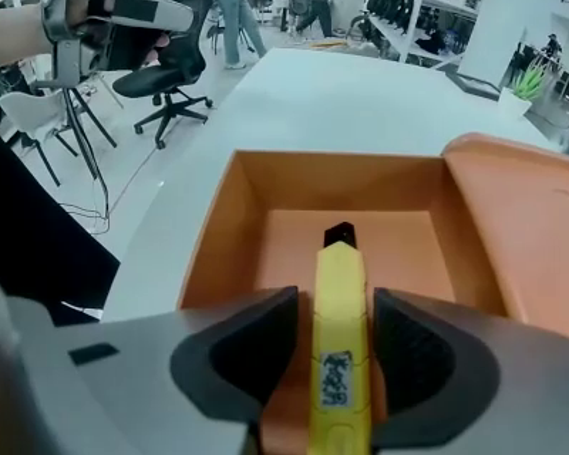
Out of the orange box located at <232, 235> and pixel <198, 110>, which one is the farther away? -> pixel <198, 110>
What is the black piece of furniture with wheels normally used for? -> Sitting at a desk
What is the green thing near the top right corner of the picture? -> It is a small plant in a white pot.
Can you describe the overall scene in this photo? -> A gripper with black fingertips holds a long yellow object over an open orange box on a white table. The table is in a bright indoor workspace with chairs, shelves and a small potted plant. People's legs are partly visible in the background, and part of another device is visible at the upper left.
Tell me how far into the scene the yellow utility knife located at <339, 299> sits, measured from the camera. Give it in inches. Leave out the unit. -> 4.2
